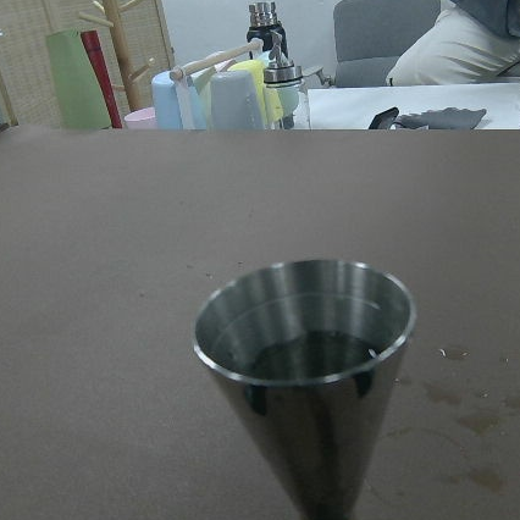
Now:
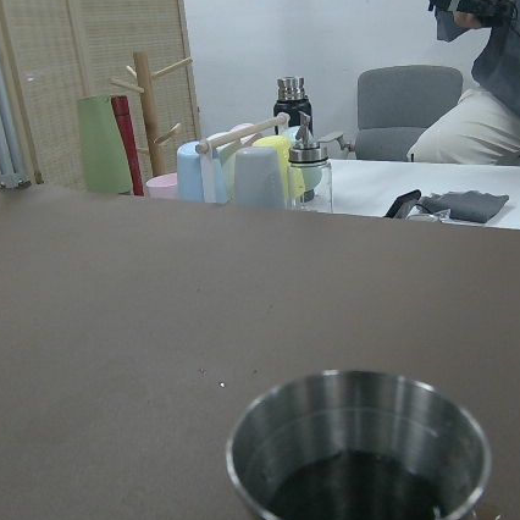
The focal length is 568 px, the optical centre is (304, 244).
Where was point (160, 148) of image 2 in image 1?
[135, 84]
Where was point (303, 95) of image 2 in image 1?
[275, 20]
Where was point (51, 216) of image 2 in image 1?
[32, 152]
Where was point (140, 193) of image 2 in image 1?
[119, 126]
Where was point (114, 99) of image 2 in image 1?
[83, 34]
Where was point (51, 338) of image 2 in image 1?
[43, 252]
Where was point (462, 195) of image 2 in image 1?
[440, 113]
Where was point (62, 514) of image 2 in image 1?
[68, 385]
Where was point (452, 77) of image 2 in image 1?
[430, 1]
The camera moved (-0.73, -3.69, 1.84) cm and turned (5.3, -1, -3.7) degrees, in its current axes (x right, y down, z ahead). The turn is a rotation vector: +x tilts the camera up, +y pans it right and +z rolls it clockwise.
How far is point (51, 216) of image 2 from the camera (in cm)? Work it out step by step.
In image 1: (32, 152)
Lens distortion: small
Corrected for the turn = (32, 152) rotated by (-5.3, 1, 3.7) degrees = (52, 189)
Disparity in y = 189 − 216 = -27 px
Pixels from centre = 189 − 244 = -55 px
Depth = (focal length × move down − pixels from centre × move ahead) / disparity = (568 × (-3.69) − (-55) × 1.84) / (-27) = (-2095.92 − (-101.2)) / (-27) = -1994.72 / (-27) = 73.9 cm
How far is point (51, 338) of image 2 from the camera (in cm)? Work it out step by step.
In image 1: (43, 252)
Lens distortion: small
Corrected for the turn = (43, 252) rotated by (-5.3, 1, 3.7) degrees = (52, 288)
Disparity in y = 288 − 338 = -50 px
Pixels from centre = 288 − 244 = 44 px
Depth = (focal length × move down − pixels from centre × move ahead) / disparity = (568 × (-3.69) − 44 × 1.84) / (-50) = (-2095.92 − 80.96) / (-50) = -2176.88 / (-50) = 43.5 cm
